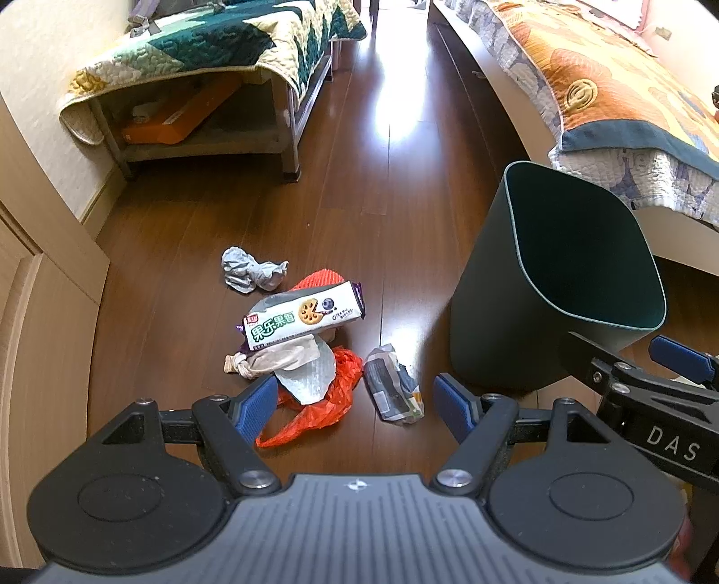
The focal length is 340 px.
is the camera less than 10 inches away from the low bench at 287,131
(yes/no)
No

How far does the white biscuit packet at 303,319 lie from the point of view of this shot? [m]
Roughly 0.442 metres from the viewpoint.

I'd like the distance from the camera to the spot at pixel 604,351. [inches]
I'd say 4.2 inches.

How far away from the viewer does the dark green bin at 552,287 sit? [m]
The dark green bin at 552,287 sits about 0.480 metres away.

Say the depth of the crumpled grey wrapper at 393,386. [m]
It's roughly 0.451 metres from the lens.

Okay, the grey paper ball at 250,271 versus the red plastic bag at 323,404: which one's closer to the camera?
The red plastic bag is closest.

